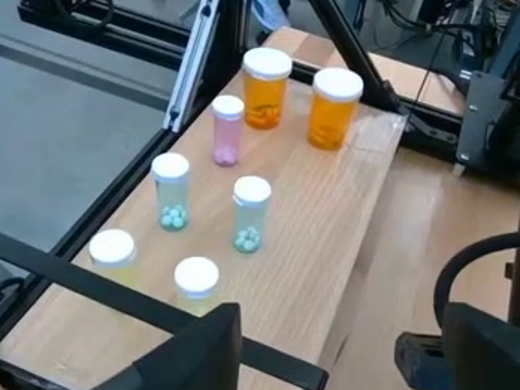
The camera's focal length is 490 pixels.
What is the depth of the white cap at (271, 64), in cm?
45.9
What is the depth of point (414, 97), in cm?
63.8
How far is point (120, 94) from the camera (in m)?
1.82
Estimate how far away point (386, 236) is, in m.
0.49
